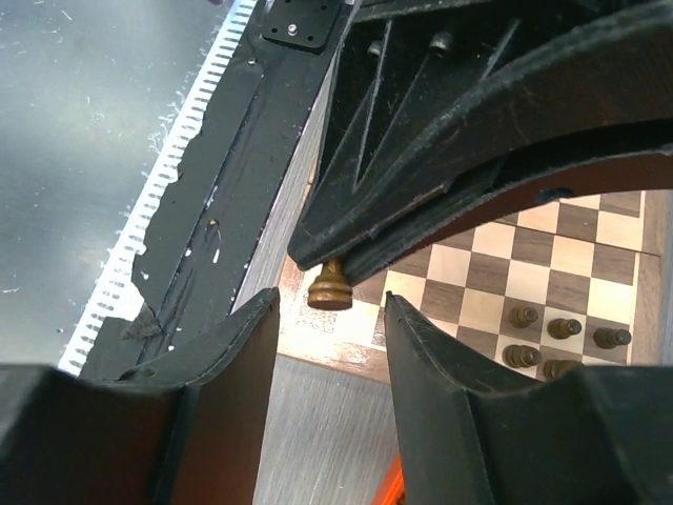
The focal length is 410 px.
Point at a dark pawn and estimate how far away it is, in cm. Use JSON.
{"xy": [606, 337], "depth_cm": 29.2}
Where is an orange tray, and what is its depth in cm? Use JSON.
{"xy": [393, 483], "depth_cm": 26.5}
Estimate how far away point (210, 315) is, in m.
0.357
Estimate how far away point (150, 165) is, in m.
0.400
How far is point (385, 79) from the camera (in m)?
0.111
